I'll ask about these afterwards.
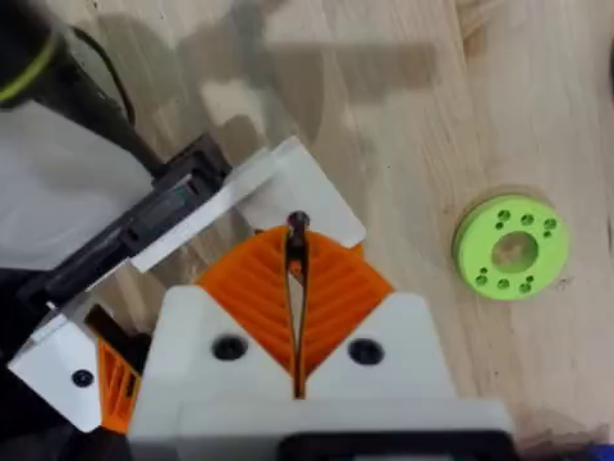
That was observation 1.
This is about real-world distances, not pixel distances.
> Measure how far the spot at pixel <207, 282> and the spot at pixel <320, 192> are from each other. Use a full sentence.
The distance from the spot at pixel <207, 282> to the spot at pixel <320, 192> is 7.6 centimeters.
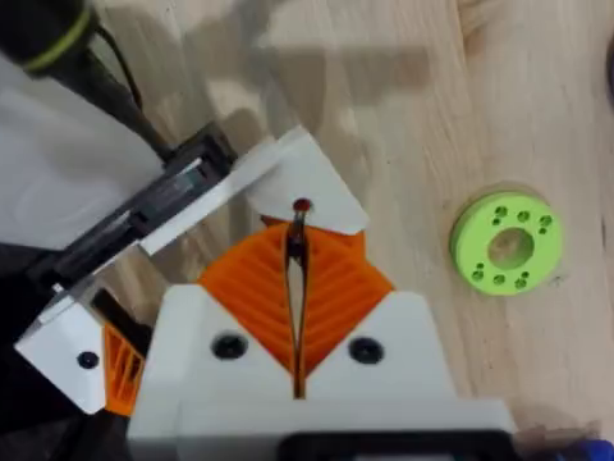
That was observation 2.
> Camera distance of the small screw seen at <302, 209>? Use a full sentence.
The image puts the small screw seen at <302, 209> at a depth of 20.9 centimeters.
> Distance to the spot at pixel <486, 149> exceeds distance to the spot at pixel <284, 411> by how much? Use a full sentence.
Measured from the camera, the spot at pixel <486, 149> sits behind the spot at pixel <284, 411> by 28.1 centimeters.
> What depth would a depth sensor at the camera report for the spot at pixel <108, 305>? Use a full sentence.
Judging by eye, the spot at pixel <108, 305> is 23.0 centimeters from the camera.
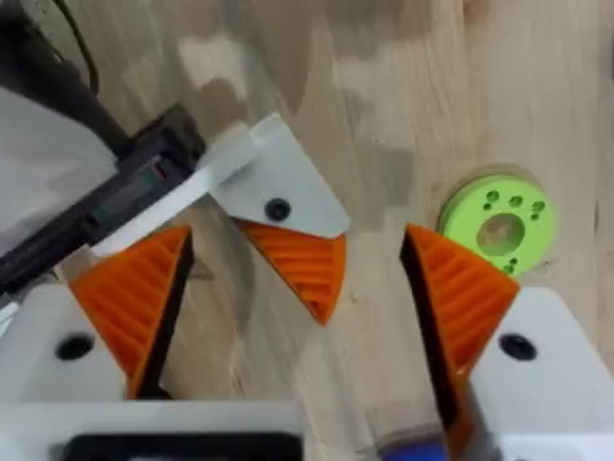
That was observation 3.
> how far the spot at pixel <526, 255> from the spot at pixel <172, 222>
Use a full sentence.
Going straight from the spot at pixel <526, 255> to the spot at pixel <172, 222> covers 28.1 centimeters.
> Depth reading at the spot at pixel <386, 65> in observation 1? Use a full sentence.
The estimated depth of the spot at pixel <386, 65> in observation 1 from the camera is 34.8 centimeters.
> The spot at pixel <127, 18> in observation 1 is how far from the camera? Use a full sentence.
Judging by eye, the spot at pixel <127, 18> in observation 1 is 32.5 centimeters from the camera.
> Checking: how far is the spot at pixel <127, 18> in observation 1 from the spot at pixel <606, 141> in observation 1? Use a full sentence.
The distance of the spot at pixel <127, 18> in observation 1 from the spot at pixel <606, 141> in observation 1 is about 37.4 centimeters.
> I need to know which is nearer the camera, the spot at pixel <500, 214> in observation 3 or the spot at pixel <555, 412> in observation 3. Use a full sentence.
Between the spot at pixel <500, 214> in observation 3 and the spot at pixel <555, 412> in observation 3, the lens is nearest to the spot at pixel <555, 412> in observation 3.
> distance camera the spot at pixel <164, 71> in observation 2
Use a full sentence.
The depth at the spot at pixel <164, 71> in observation 2 is 34.4 centimeters.
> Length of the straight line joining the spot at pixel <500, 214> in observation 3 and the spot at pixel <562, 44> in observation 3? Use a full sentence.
The vector from the spot at pixel <500, 214> in observation 3 to the spot at pixel <562, 44> in observation 3 has a length of 12.9 centimeters.
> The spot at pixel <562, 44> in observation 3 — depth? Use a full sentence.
The distance from the camera to the spot at pixel <562, 44> in observation 3 comes out to 33.6 centimeters.
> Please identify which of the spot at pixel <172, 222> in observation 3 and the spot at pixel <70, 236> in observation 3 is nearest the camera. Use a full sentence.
Comparing the spot at pixel <172, 222> in observation 3 and the spot at pixel <70, 236> in observation 3, the smaller distance from the camera belongs to the spot at pixel <70, 236> in observation 3.
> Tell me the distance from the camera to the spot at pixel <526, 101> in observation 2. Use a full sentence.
From the lens, the spot at pixel <526, 101> in observation 2 is about 37.0 centimeters away.
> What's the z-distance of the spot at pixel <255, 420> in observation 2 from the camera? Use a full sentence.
Along the camera's viewing axis, the spot at pixel <255, 420> in observation 2 is 9.7 centimeters out.
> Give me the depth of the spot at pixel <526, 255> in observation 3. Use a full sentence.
Measured from the camera, the spot at pixel <526, 255> in observation 3 is 37.9 centimeters away.
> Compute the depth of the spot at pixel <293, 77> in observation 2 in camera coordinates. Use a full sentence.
Along the camera's viewing axis, the spot at pixel <293, 77> in observation 2 is 35.2 centimeters out.
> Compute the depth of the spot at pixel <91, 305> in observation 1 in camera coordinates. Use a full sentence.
The spot at pixel <91, 305> in observation 1 appears at a camera distance of 22.5 centimeters.
